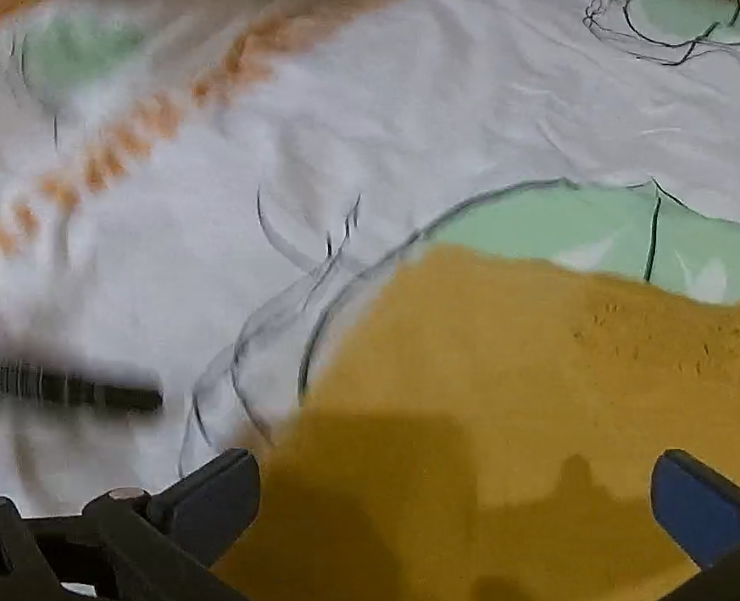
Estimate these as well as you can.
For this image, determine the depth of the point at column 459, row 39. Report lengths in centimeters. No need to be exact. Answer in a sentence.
The point at column 459, row 39 has a depth from the camera of 54 cm.

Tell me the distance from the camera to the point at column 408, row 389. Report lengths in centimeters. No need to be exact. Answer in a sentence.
The camera is separated from the point at column 408, row 389 by 26 cm.

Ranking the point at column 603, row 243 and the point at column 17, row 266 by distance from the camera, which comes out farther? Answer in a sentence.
Of the point at column 603, row 243 and the point at column 17, row 266, the one with the larger depth is the point at column 17, row 266.

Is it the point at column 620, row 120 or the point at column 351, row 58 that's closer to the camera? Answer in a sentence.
Measured from the camera, the closer of the point at column 620, row 120 and the point at column 351, row 58 is the point at column 620, row 120.

